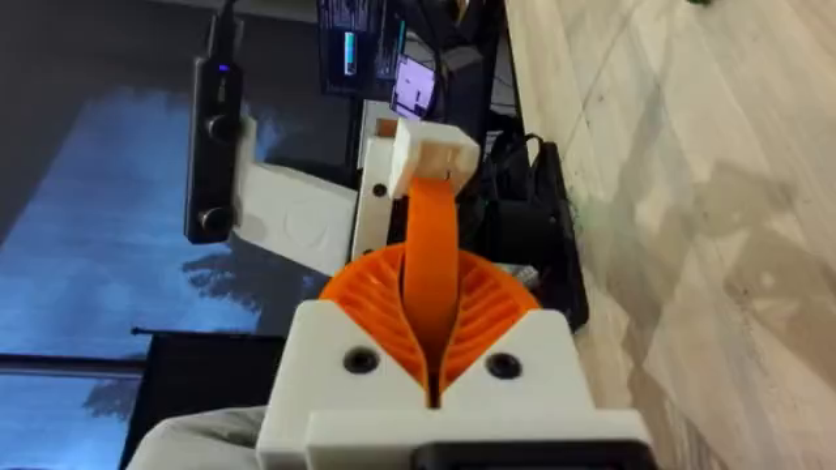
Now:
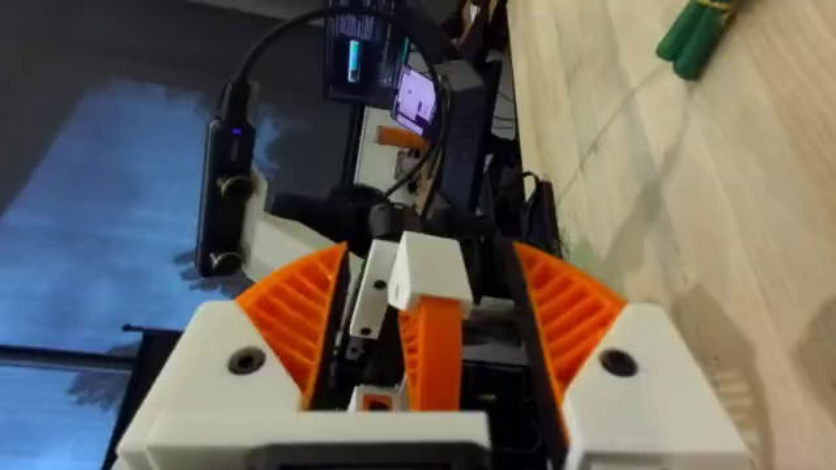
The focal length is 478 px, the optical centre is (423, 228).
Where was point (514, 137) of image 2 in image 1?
[514, 114]
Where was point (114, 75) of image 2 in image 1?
[111, 80]
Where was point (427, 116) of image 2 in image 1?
[426, 105]
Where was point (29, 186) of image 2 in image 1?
[31, 194]
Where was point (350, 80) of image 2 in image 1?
[347, 73]
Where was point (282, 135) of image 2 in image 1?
[284, 138]
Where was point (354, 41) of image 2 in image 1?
[349, 32]
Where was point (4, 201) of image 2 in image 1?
[7, 211]
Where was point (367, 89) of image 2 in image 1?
[365, 82]
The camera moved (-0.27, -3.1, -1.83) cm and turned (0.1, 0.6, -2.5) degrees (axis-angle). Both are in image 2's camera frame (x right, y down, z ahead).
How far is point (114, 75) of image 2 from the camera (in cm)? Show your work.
In image 1: (111, 80)
Lens distortion: small
With the camera's turn undone = (111, 80) rotated by (-0.1, -0.6, 2.5) degrees = (111, 66)
Shift in y = 66 − 75 = -9 px, too small to triangulate
Estimated depth ≈ 218.8 cm
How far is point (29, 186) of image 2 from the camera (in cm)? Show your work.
In image 1: (31, 194)
Lens distortion: small
With the camera's turn undone = (31, 194) rotated by (-0.1, -0.6, 2.5) degrees = (24, 177)
Shift in y = 177 − 186 = -9 px, too small to triangulate
Estimated depth ≈ 199.6 cm
